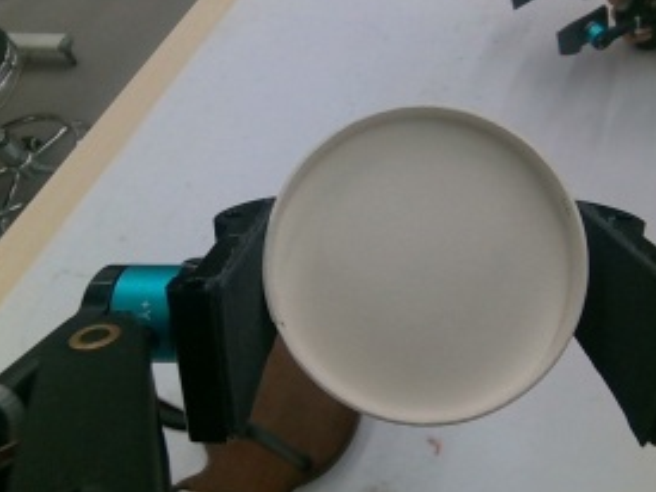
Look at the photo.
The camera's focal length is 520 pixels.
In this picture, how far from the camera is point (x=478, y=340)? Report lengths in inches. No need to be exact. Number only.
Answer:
3
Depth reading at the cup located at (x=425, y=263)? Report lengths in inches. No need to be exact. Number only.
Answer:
3
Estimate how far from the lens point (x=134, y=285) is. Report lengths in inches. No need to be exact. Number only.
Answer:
3
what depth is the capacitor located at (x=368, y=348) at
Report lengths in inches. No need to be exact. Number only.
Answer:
No capacitor in view
